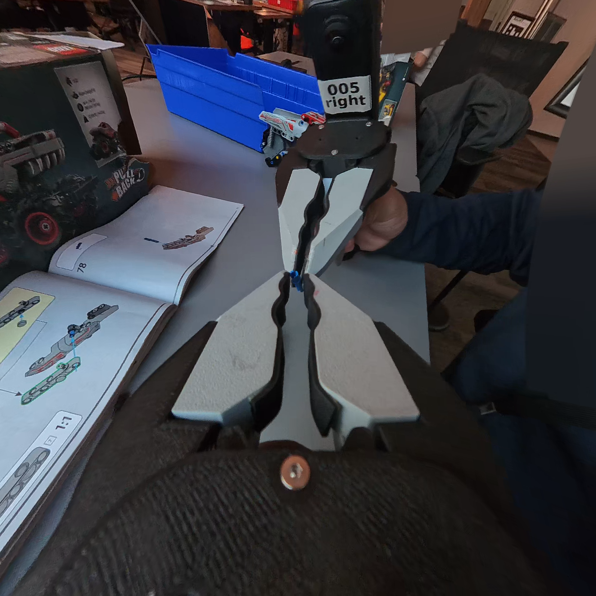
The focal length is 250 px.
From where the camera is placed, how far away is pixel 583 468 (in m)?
0.16

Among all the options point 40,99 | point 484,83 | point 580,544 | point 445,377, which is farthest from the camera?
point 484,83

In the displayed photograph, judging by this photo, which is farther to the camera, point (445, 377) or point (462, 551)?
point (445, 377)

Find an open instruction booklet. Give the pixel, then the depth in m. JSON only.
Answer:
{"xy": [145, 238], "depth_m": 0.278}

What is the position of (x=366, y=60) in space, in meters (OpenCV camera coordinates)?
(0.045, -0.157, 0.165)

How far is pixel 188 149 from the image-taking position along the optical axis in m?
0.45

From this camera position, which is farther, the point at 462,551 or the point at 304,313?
the point at 304,313

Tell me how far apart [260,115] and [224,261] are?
27.7 centimetres

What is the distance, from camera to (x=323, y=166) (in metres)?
0.20

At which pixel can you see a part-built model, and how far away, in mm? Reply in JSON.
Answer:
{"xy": [283, 124], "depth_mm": 391}

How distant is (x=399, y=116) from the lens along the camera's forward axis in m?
0.83

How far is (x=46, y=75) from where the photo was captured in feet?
0.65

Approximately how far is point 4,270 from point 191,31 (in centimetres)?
364.0

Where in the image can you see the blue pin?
[295,280]

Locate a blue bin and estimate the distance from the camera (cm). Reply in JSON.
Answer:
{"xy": [225, 93], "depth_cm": 43.8}

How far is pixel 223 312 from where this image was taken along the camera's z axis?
24.0 centimetres

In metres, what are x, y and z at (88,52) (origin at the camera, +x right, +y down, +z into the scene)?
(-0.190, -0.223, 0.227)

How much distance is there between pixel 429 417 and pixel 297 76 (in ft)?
2.31

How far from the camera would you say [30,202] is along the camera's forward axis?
8.12 inches

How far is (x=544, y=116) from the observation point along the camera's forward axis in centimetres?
369.5

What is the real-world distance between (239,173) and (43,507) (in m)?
0.43
